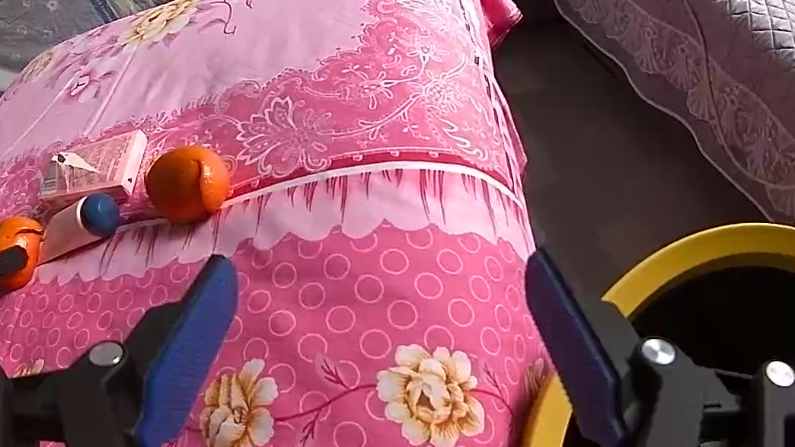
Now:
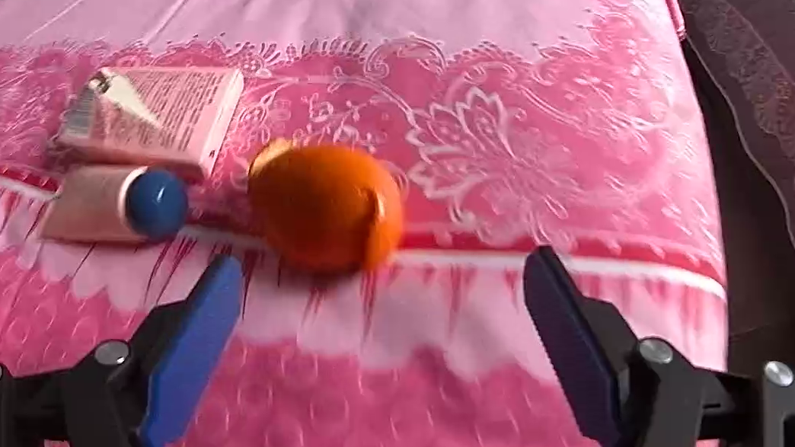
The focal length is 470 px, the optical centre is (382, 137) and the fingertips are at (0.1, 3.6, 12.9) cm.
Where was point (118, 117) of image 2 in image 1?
[72, 173]
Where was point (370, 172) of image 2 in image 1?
[202, 154]
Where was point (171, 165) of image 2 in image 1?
[106, 190]
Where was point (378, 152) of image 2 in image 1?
[221, 152]
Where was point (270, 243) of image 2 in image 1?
[166, 217]
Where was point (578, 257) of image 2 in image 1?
[332, 169]
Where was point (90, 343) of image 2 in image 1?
[70, 305]
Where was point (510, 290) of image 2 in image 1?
[290, 198]
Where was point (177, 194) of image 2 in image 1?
[111, 204]
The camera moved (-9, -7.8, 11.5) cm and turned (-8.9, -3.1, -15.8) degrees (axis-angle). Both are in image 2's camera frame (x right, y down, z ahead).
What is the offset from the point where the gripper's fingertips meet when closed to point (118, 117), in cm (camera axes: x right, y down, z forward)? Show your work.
In image 1: (72, 173)
Lens distortion: too large to triangulate
Depth: about 21.4 cm
Right of the camera: about -13.6 cm
Down from the camera: about -1.0 cm
Offset = (right, down, depth) - fingertips = (-13.6, -1.0, 21.4) - (0.1, 3.6, 12.9) = (-13.7, -4.6, 8.5) cm
If I closed now, would that point be between the fingertips? no
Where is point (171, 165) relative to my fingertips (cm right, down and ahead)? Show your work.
In image 1: (106, 190)
Lens distortion: noticeable, but triangulation still works here
Corrected for the turn = (106, 190) rotated by (8.9, 3.1, 15.8) degrees = (143, 45)
Disparity in y = 45 - 165 = -120 px
Pixels from centre = 45 - 137 = -92 px
Depth = (focal length * move down - pixels from centre * move ahead) / disparity = (470 * (-7.8) - (-92) * 11.5) / (-120) = (-3666 - (-1058)) / (-120) = -2608 / (-120) = 21.7 cm
Right of the camera: about -10.6 cm
Down from the camera: about 1.4 cm
Offset = (right, down, depth) - fingertips = (-10.6, 1.4, 21.7) - (0.1, 3.6, 12.9) = (-10.7, -2.2, 8.8) cm
If I closed now, would that point be between the fingertips? no
